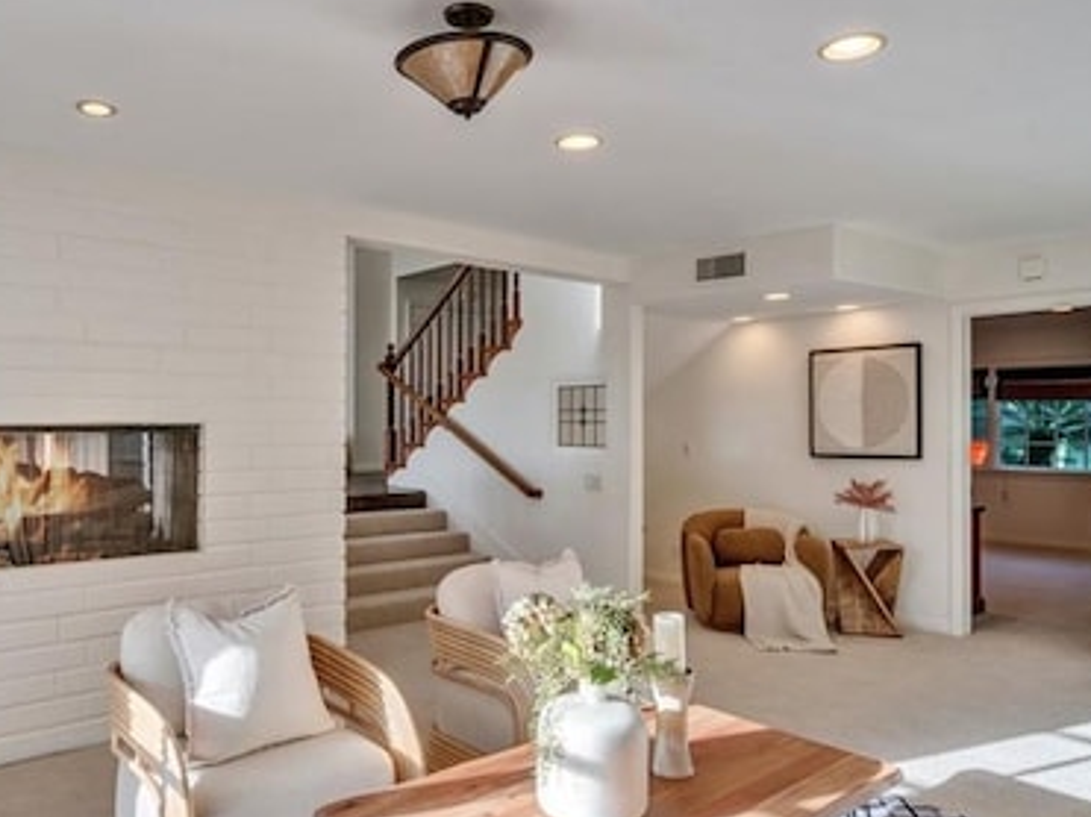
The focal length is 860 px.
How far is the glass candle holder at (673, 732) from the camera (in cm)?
226.0
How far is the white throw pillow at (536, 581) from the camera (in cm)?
333.5
